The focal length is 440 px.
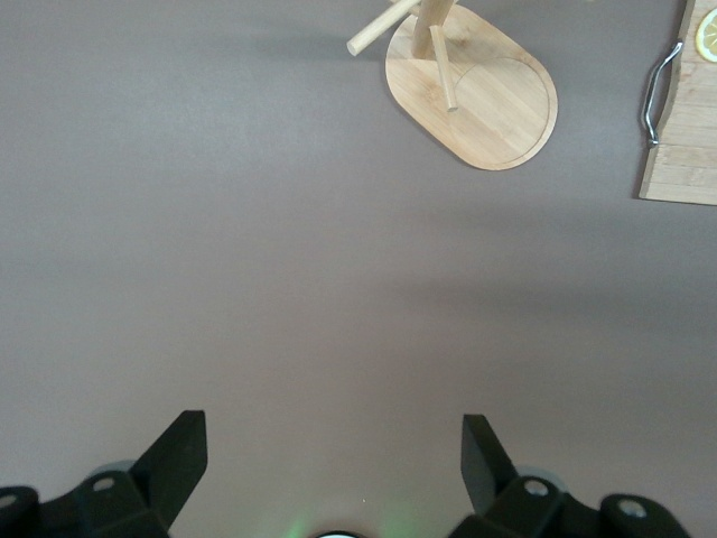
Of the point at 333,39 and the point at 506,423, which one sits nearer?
the point at 333,39

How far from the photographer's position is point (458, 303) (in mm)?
583

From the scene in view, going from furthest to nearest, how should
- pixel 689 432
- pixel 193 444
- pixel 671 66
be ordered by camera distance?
pixel 689 432
pixel 671 66
pixel 193 444

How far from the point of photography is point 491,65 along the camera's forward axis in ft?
1.646

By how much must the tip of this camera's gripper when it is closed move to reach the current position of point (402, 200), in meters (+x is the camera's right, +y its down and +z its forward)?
(0.062, -0.156, 0.388)

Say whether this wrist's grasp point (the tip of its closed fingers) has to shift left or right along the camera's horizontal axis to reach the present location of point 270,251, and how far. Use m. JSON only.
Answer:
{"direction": "left", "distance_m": 0.110}

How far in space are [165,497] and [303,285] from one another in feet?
1.529

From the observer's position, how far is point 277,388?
2.045ft

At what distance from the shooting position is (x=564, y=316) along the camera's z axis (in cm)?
58.3

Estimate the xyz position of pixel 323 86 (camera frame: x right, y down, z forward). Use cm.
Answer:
(-4.7, -22.5, 52.2)

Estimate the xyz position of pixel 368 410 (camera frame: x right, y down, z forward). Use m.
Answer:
(0.009, 0.198, 0.628)

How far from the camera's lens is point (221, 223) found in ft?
1.860

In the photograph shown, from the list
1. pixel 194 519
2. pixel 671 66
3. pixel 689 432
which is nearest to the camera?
pixel 671 66

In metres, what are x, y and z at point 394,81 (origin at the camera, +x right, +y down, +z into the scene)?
(0.039, -0.227, 0.509)

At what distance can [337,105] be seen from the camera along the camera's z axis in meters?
0.527

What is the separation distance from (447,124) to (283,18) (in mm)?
229

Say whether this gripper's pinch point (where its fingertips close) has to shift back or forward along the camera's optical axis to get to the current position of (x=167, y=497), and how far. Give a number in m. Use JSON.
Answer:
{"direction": "back", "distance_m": 0.042}

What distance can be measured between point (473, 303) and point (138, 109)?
49.4 centimetres

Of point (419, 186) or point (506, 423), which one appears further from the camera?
point (506, 423)

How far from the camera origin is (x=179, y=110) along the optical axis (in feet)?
1.750

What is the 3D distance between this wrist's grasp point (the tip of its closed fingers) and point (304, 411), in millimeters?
493

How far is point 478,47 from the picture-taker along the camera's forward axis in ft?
1.631

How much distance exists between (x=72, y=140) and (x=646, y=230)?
741mm

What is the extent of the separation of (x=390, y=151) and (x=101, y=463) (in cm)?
63.7

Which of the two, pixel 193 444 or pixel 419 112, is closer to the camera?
pixel 193 444

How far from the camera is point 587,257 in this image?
56.2cm

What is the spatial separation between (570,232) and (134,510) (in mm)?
569
